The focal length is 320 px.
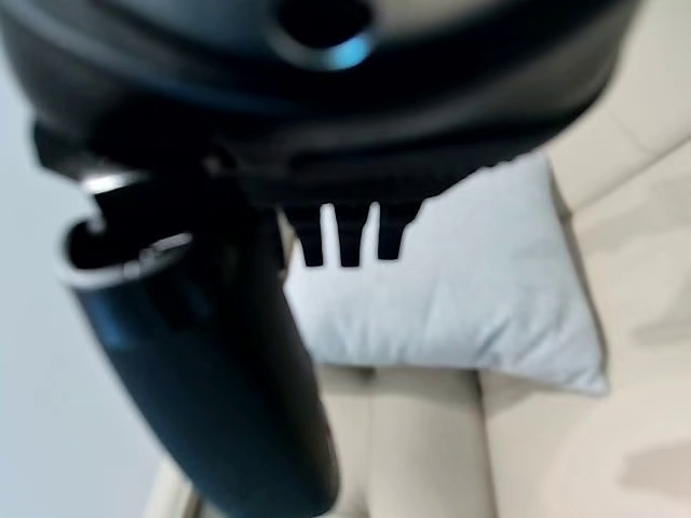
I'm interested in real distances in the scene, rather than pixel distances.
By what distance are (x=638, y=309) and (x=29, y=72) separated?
44.9 cm

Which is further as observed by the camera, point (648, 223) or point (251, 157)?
point (648, 223)

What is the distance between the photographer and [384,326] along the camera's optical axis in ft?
1.365

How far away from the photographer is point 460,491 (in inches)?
15.72

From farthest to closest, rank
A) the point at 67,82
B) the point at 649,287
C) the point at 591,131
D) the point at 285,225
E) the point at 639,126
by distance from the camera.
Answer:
1. the point at 591,131
2. the point at 639,126
3. the point at 649,287
4. the point at 285,225
5. the point at 67,82

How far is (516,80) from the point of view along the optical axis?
0.049m

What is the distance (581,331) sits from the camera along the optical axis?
34.6cm

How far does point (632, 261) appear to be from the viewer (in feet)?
1.154

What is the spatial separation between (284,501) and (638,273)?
417mm

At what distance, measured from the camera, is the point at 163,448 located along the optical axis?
0.243 ft

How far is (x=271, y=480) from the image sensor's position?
0.079 metres

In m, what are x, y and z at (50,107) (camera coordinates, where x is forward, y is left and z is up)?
(0.048, 0.043, 0.024)

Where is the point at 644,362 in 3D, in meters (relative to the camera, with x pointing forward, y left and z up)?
(0.309, -0.284, -0.088)

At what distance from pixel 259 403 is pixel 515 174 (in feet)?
1.655

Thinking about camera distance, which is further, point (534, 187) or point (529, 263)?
point (534, 187)

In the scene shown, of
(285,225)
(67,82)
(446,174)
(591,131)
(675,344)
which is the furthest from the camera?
(591,131)

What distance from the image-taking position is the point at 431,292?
1.319 ft

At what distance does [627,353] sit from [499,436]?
18.8 cm

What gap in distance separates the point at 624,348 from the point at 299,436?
0.388 m

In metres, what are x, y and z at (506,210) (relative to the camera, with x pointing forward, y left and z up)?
(0.432, -0.215, 0.078)

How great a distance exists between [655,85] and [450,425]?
19.00 inches

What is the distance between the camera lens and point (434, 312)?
39.3 cm

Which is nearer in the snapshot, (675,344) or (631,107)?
(675,344)
